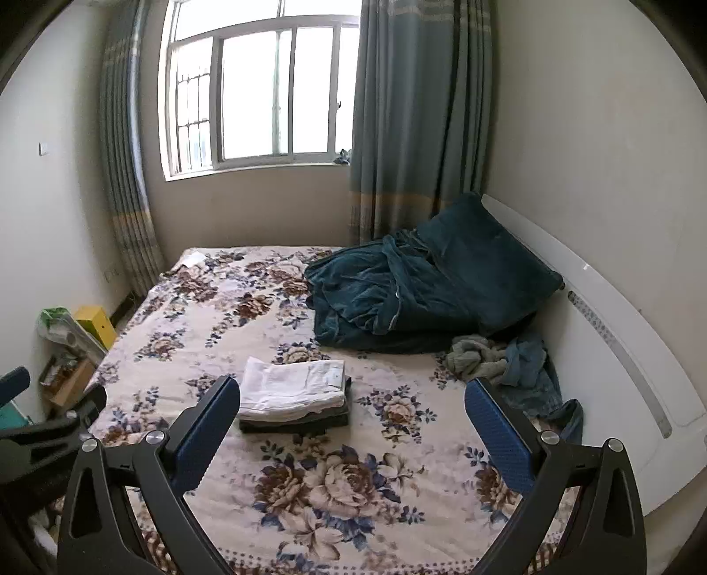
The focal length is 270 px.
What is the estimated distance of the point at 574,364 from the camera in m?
0.725

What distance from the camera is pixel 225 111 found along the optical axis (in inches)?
55.65

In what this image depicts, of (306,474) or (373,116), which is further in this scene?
(373,116)

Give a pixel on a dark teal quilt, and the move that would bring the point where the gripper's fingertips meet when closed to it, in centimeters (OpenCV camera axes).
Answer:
(398, 300), offset (16.7, -3.1, 82.0)

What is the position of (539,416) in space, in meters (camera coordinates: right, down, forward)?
(0.666, 0.415, 0.721)

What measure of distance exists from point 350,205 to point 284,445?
1416 millimetres

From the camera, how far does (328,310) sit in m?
1.102

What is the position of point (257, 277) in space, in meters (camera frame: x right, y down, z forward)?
(-0.485, -0.115, 1.348)

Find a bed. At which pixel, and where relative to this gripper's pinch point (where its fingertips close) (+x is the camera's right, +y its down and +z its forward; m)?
(309, 509), offset (-0.103, 0.480, 0.384)

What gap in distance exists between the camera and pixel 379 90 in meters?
1.204

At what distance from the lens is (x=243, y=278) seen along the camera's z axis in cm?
132.5

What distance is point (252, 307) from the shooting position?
1146 mm

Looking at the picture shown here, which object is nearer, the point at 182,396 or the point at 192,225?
the point at 182,396

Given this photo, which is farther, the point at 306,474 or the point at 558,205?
the point at 558,205

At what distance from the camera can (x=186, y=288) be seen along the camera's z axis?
123.7cm

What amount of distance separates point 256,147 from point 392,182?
985 mm

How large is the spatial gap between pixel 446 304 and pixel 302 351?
559mm

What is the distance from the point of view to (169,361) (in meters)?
0.849

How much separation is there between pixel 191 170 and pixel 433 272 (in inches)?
74.58

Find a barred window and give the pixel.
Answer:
[256,93]
